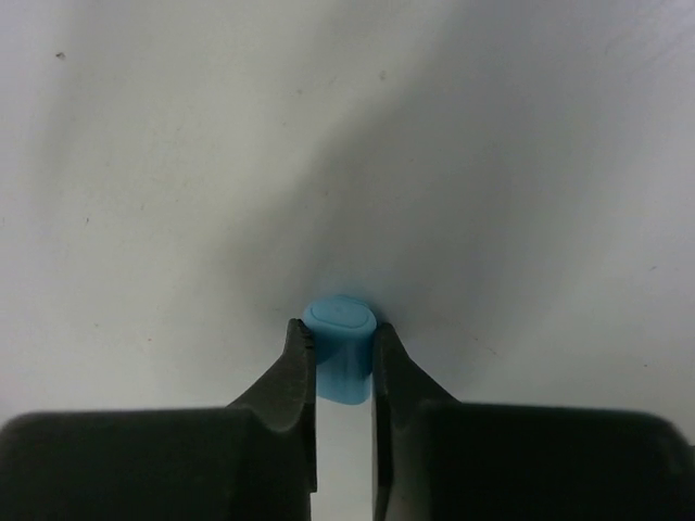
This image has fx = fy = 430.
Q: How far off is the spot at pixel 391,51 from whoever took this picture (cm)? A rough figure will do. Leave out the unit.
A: 9
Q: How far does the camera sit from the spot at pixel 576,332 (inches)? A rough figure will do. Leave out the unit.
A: 5
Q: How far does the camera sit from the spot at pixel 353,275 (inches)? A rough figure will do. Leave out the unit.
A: 5
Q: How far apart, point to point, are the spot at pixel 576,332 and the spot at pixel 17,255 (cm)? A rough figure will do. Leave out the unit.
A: 20
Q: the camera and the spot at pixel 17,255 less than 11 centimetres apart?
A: No.
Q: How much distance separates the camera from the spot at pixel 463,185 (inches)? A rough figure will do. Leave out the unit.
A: 4
